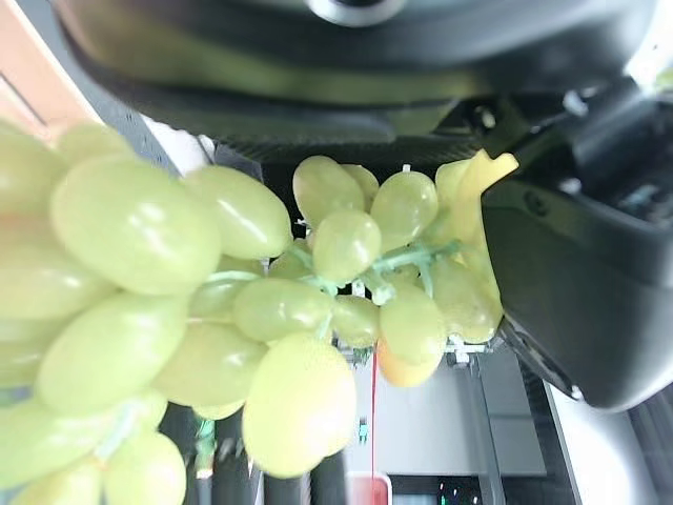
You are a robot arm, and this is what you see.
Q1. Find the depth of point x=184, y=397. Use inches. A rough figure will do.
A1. 3 in.

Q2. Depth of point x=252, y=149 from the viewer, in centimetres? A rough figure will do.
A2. 8 cm.

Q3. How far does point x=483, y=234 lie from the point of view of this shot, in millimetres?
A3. 80 mm.

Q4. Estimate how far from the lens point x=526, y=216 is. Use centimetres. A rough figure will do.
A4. 7 cm.

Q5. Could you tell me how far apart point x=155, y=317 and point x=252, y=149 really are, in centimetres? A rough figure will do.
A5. 5 cm.

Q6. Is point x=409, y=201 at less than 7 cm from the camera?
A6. No.

